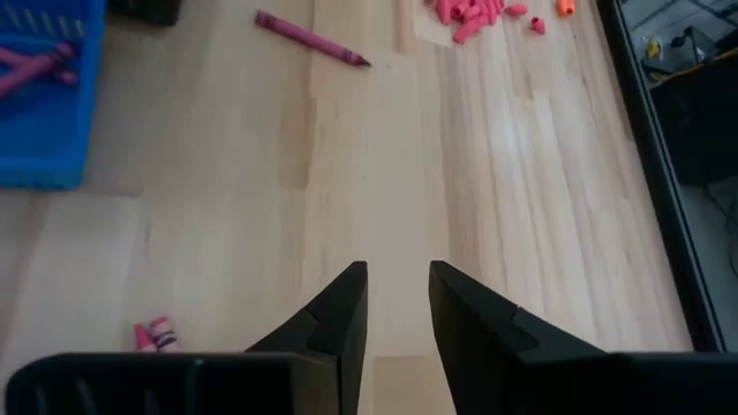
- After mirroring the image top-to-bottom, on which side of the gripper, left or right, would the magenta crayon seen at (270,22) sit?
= left
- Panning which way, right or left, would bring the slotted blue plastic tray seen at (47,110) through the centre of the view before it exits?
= left
